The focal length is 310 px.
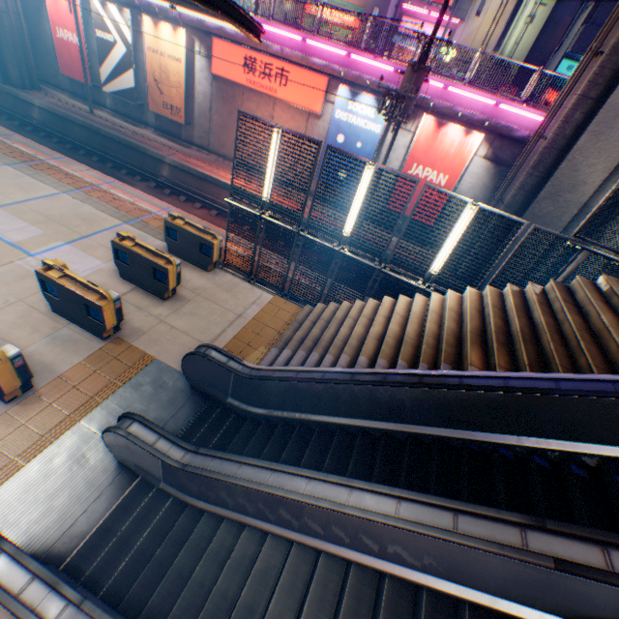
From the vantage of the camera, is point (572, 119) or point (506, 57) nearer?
point (572, 119)

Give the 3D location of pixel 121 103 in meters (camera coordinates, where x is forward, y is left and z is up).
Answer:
(20.14, 12.24, 13.44)

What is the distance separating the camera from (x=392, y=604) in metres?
3.44

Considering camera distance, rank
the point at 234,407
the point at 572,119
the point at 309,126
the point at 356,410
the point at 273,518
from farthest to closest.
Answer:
the point at 309,126 > the point at 572,119 > the point at 234,407 > the point at 356,410 > the point at 273,518

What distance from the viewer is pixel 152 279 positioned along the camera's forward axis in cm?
878

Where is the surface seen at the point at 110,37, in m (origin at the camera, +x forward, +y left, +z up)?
(17.47, 11.22, 15.37)

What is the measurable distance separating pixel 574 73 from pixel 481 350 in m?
11.9

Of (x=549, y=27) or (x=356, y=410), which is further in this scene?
(x=549, y=27)

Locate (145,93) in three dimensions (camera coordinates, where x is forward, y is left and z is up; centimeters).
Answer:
(1912, 1013, 1336)

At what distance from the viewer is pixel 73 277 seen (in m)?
6.99

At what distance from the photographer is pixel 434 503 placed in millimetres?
3186

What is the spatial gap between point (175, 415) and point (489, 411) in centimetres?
587

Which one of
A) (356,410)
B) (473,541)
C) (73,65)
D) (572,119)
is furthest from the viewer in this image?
(73,65)

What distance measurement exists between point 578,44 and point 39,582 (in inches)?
1172

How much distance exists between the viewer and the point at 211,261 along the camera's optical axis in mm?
10266

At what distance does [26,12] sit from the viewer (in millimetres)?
19422

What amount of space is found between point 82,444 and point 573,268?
1084 centimetres

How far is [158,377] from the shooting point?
23.5 ft

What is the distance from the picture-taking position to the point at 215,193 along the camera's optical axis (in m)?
17.5

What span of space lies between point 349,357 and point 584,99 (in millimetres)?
12242

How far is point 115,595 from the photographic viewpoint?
174 inches

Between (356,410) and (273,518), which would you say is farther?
(356,410)

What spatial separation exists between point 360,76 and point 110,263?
1349 centimetres
